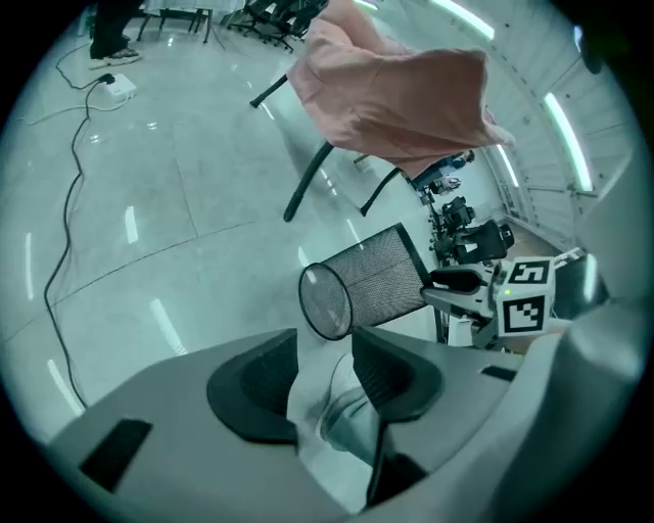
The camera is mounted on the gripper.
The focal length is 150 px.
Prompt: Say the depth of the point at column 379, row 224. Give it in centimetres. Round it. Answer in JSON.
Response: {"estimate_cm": 94}

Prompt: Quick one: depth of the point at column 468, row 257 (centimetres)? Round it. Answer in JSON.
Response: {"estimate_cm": 162}

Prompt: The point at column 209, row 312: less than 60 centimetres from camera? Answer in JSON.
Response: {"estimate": true}

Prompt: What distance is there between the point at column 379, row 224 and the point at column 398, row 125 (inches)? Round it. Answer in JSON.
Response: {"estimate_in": 27}

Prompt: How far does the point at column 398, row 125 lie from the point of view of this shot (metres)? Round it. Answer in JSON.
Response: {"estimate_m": 0.28}

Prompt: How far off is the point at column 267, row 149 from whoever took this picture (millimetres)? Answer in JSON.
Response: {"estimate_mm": 492}

